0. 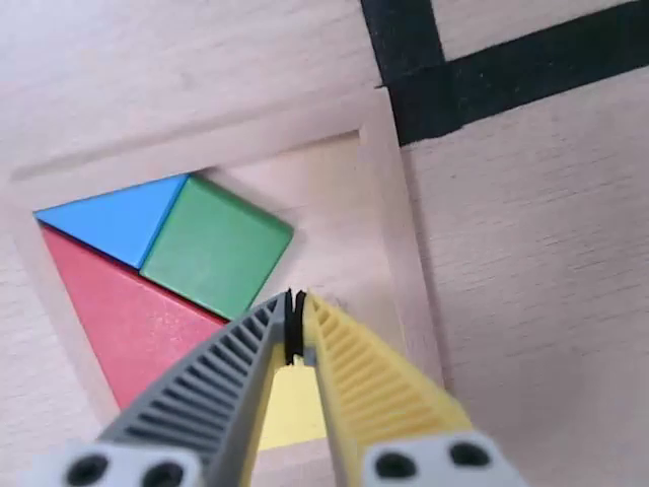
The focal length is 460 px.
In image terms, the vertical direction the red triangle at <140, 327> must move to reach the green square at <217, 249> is up.
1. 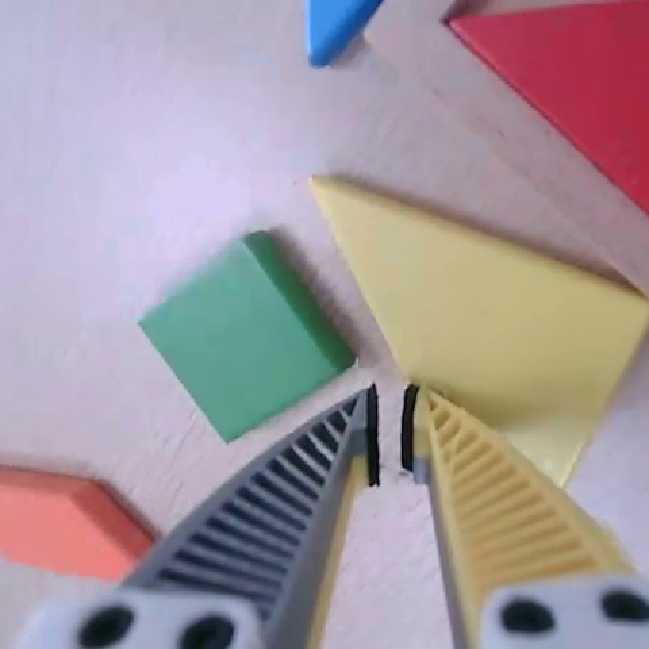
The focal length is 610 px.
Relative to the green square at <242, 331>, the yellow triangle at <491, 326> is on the right in the image.
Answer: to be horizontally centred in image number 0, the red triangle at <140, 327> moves right.
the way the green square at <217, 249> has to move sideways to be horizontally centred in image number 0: right.
